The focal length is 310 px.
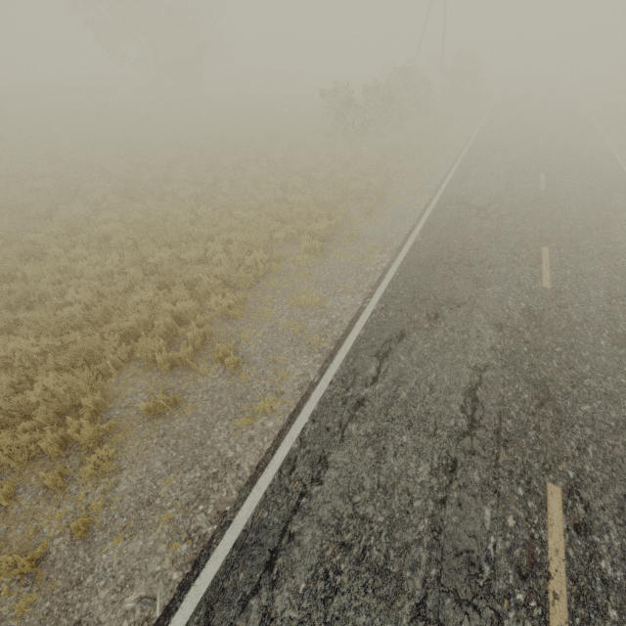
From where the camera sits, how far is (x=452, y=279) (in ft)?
26.6

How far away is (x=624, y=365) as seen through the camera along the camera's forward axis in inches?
236

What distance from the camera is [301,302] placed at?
25.0ft

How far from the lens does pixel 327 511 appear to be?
165 inches

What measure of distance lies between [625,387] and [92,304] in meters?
11.4

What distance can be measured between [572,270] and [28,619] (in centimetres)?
1216

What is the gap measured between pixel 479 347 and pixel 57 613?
7.39 metres

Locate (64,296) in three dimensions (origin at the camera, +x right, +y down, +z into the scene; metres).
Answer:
(-6.46, -0.42, 8.12)

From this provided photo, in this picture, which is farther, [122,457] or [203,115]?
[203,115]

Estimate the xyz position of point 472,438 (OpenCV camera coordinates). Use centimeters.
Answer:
(250, 196, 489)

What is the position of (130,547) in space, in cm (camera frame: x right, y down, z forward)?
(-237, 305, 407)

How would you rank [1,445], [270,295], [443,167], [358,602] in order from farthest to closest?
[443,167] → [270,295] → [1,445] → [358,602]

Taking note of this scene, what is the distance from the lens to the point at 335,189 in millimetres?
12047

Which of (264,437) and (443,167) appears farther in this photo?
(443,167)

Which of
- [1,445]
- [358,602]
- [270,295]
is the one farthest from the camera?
[270,295]

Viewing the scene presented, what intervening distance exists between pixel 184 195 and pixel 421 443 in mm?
11590

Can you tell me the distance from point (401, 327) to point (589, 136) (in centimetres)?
2283

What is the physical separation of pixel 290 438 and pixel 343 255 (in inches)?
228

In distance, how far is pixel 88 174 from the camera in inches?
524

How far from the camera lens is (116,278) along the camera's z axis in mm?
8367
